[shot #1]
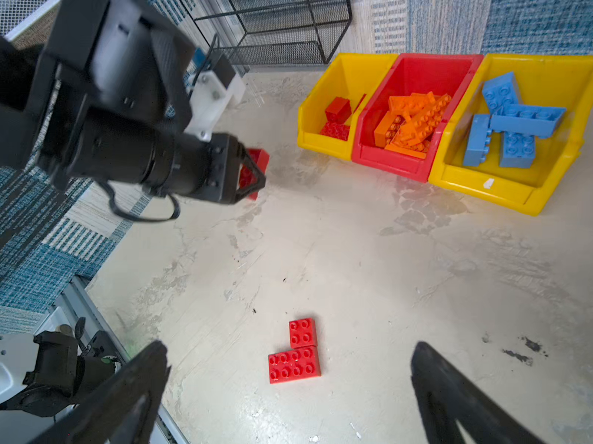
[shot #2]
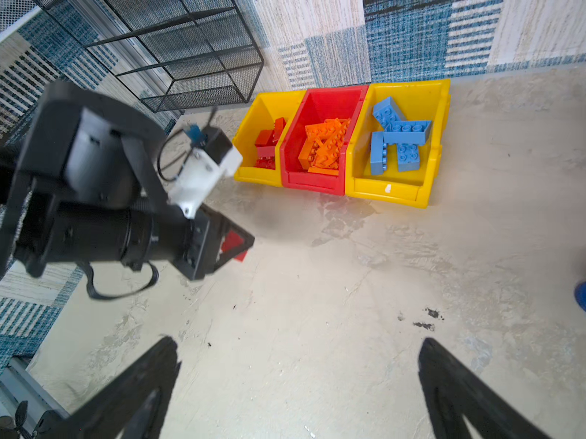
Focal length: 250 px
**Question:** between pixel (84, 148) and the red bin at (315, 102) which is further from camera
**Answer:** The red bin at (315, 102)

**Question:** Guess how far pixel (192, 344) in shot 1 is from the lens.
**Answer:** About 15.9 in

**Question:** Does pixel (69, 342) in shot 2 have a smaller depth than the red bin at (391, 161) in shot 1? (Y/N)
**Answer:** N

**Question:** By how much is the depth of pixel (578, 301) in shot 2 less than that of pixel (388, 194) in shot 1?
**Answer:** 5.4 in

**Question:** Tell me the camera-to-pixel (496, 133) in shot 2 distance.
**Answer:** About 14.8 in

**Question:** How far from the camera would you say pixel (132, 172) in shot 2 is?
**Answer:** About 7.0 in

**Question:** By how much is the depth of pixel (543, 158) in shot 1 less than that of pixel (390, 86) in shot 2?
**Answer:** 2.6 in

